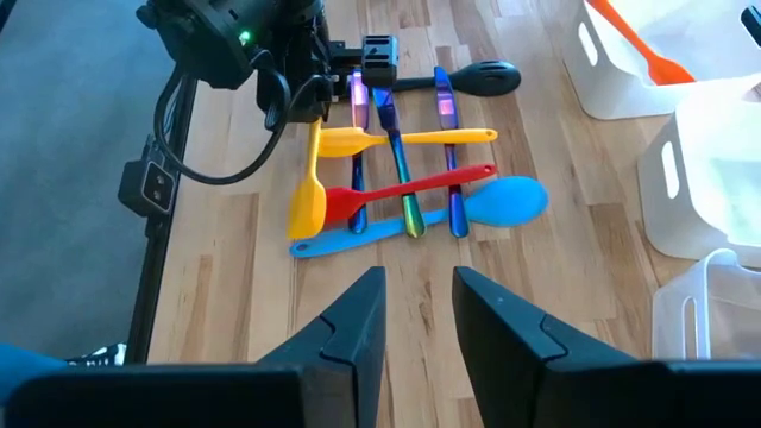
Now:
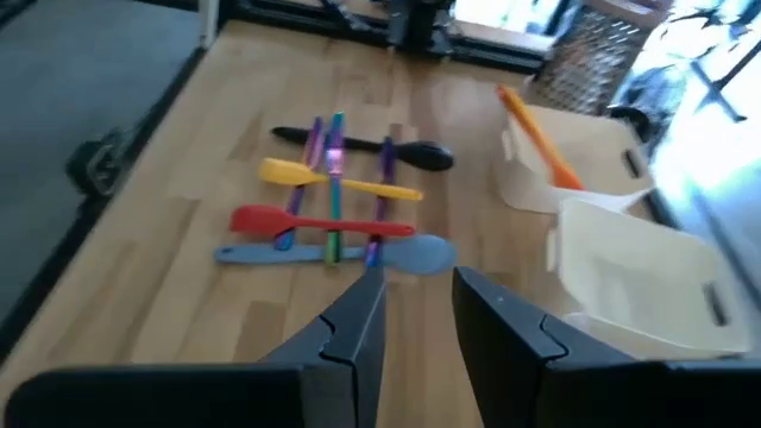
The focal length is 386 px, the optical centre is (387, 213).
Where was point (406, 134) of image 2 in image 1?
[456, 58]
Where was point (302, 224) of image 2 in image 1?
[371, 198]
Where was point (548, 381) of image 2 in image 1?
on the gripper
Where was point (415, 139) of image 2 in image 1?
[469, 61]
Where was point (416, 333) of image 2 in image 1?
[523, 292]
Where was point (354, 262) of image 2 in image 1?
[438, 227]
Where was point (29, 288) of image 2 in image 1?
[132, 324]
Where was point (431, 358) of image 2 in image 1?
hidden
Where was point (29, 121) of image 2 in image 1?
[65, 121]
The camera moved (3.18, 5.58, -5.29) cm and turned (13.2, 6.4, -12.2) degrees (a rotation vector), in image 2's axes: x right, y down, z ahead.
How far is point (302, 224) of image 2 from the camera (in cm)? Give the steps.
Same point in image 1: (371, 198)
Lens distortion: small
With the camera's turn undone = (371, 198) rotated by (-13.2, -6.4, 12.2) degrees = (321, 280)
Shift in y = 280 − 224 = 56 px
Pixels from centre = 280 − 213 = 67 px
Depth = (focal length × move down − pixels from centre × move ahead) / shift = (386 × 5.58 − 67 × (-5.29)) / 56 = (2153.88 − (-354.43)) / 56 = 2508.31 / 56 = 44.8 cm
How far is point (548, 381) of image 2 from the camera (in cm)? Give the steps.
Same point in image 1: it moves with the camera, so can't triangulate
Depth ≈ 5.7 cm
